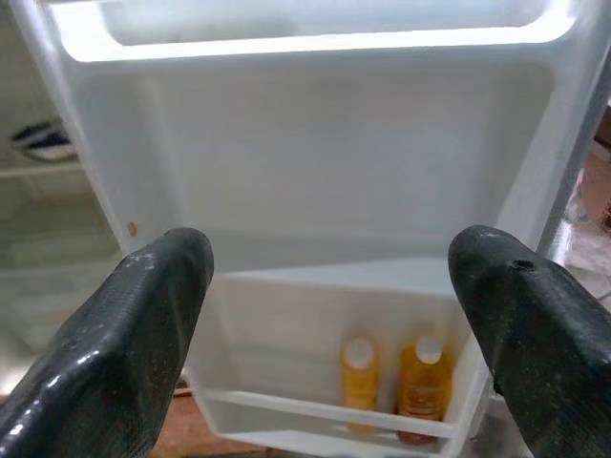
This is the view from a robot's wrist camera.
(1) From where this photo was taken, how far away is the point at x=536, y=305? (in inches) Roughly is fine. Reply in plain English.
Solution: The camera sees the point at x=536, y=305 at a depth of 3 in.
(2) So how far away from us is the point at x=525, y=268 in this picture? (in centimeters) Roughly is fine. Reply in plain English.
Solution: The point at x=525, y=268 is at a depth of 7 cm.
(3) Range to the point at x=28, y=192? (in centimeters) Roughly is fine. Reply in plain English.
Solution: Along the camera's viewing axis, the point at x=28, y=192 is 84 cm out.
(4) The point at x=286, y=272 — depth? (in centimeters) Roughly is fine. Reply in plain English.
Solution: The z-distance from the camera to the point at x=286, y=272 is 39 cm.
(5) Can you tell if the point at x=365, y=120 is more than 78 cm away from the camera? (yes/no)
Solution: No
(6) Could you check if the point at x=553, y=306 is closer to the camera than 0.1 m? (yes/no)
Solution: Yes
